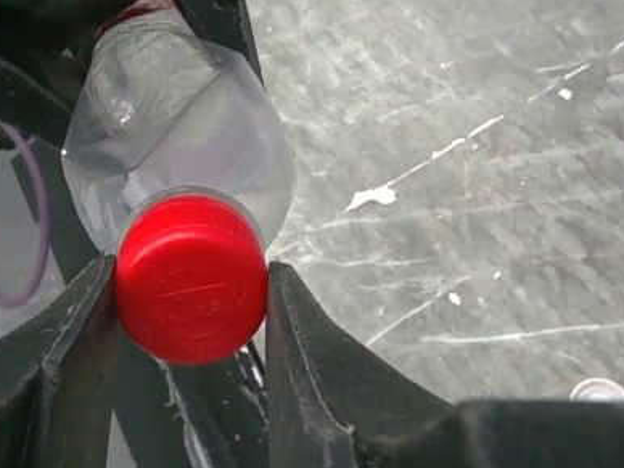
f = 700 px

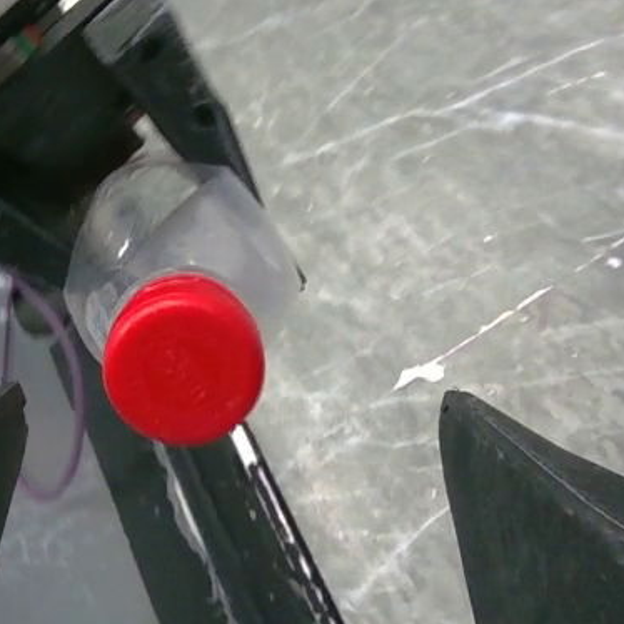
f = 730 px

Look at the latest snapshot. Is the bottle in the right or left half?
left
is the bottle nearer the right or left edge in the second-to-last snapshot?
left
